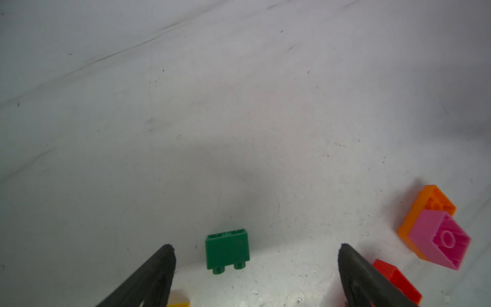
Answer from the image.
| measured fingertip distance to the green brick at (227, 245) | 1.6 in. |
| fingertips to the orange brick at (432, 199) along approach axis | 3.0 in. |
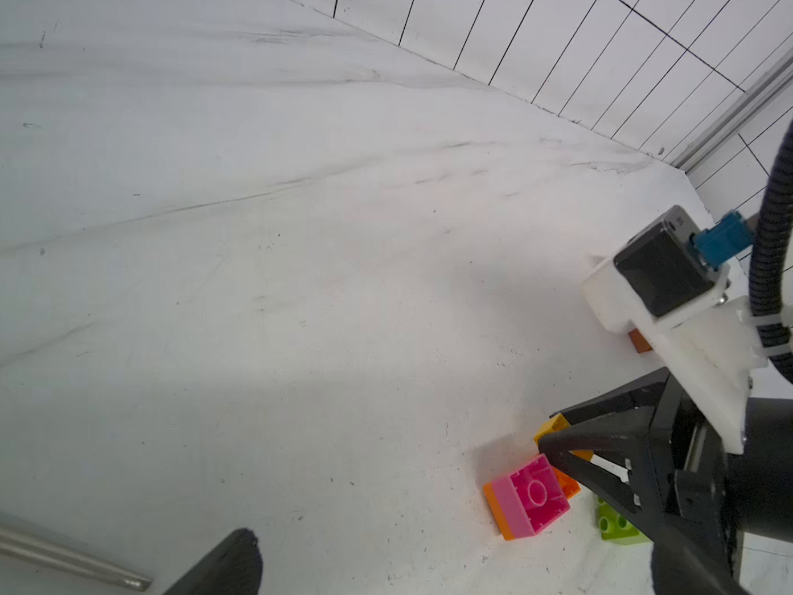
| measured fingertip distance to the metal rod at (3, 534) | 6.4 in. |
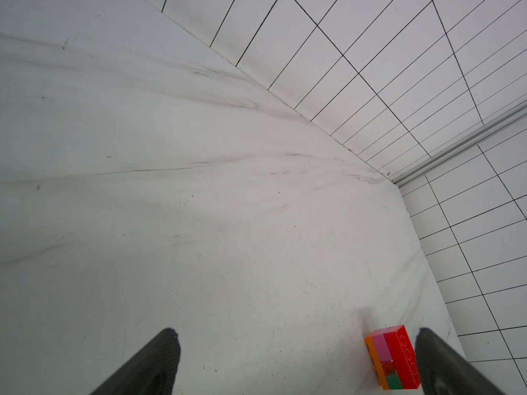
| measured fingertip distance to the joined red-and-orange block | 11.1 in. |
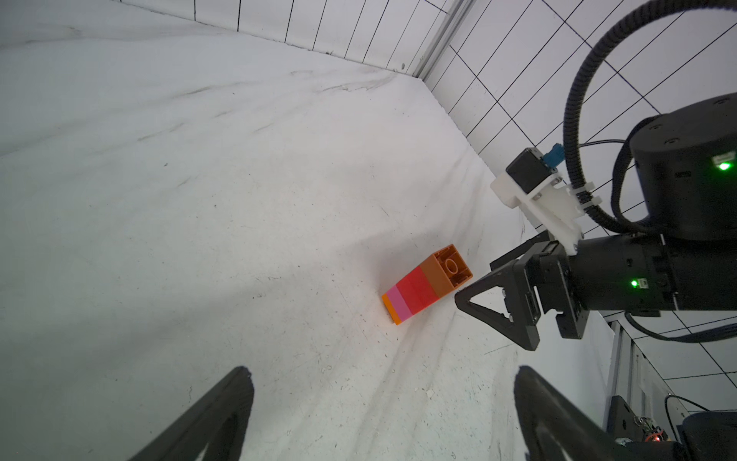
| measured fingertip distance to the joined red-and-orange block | 4.9 in. |
